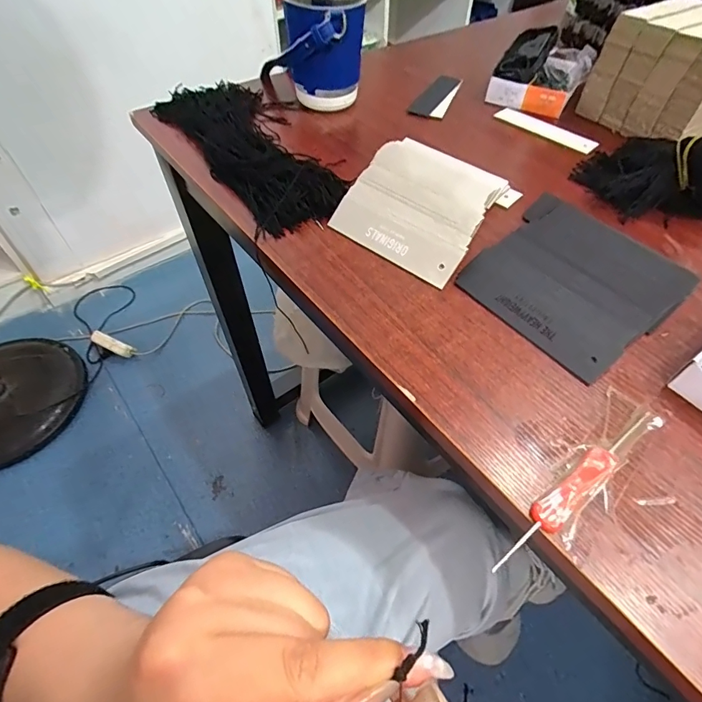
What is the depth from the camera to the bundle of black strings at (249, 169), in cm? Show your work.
Opposite edges: (186, 88), (317, 222)
True size parallel to the image plane ~ 20.0 cm
Size in pixels = sqrt((317 - 186)**2 + (222 - 88)**2) = 187 px
Focal length ~ 430 px
Depth = focal length * true size / size in pixels = 430 * 20.0 / 187 = 46.0 cm
